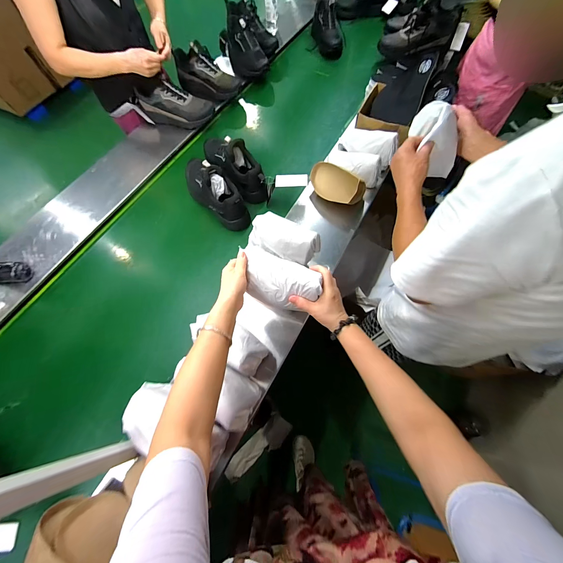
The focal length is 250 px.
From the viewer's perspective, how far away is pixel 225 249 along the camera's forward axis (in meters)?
0.900

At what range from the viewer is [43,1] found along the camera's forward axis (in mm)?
711

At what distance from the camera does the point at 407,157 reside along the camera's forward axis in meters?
0.523

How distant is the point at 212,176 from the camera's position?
2.610 feet

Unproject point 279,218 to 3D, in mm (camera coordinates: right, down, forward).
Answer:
(-5, -168, 666)

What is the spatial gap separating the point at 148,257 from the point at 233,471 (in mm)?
1033

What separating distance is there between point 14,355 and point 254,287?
78.3cm

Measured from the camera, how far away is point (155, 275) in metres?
0.834

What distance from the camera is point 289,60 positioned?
129.7cm

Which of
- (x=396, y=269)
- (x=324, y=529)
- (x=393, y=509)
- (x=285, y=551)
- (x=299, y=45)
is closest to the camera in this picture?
(x=285, y=551)

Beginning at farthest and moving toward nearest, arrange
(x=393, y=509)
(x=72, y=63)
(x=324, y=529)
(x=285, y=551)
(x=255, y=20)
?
(x=255, y=20), (x=393, y=509), (x=72, y=63), (x=324, y=529), (x=285, y=551)

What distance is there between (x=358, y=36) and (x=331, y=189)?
1042 mm

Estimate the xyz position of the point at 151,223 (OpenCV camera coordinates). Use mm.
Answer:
(-471, -208, 894)

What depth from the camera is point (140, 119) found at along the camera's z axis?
1.045 metres

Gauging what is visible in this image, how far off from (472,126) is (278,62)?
118.9 cm

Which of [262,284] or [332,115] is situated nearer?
[262,284]

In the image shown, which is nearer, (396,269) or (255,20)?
(396,269)

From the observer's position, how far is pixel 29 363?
0.716 metres

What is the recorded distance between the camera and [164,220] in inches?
35.69

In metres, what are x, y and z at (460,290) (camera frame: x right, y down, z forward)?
(0.227, 0.011, 0.314)

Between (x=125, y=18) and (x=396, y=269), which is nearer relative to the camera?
(x=396, y=269)

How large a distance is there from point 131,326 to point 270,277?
542 mm

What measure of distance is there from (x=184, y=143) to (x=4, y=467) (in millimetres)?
1123
